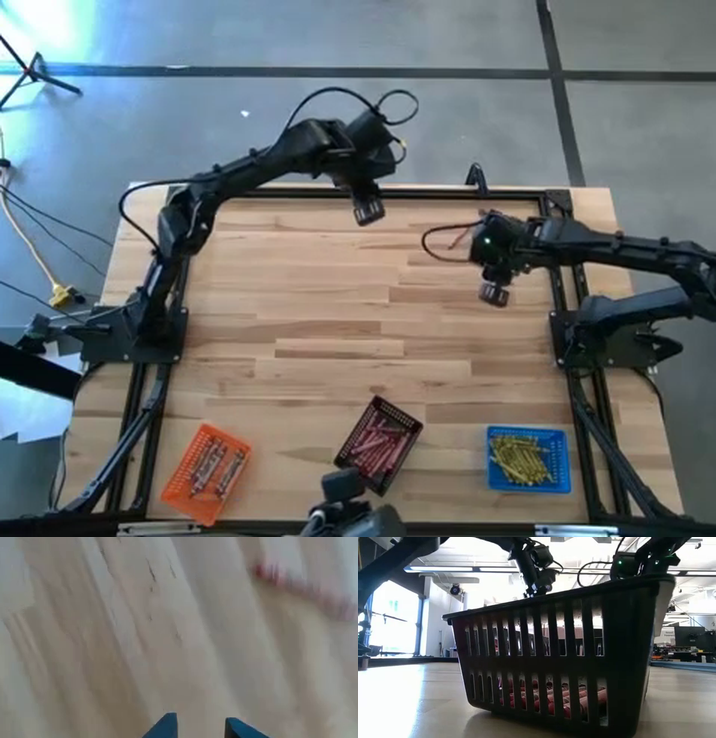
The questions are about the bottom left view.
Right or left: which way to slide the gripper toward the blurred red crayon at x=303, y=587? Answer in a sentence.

To bring the tool in line with the blurred red crayon at x=303, y=587, nudge it right.

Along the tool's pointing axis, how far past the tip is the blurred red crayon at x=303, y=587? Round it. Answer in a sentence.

Projected onto the approach axis, the distance from the fingertips to the blurred red crayon at x=303, y=587 comes to 0.12 m.

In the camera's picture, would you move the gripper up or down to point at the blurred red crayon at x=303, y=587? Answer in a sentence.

For pointing at the blurred red crayon at x=303, y=587, the required shift in the wrist image is up.

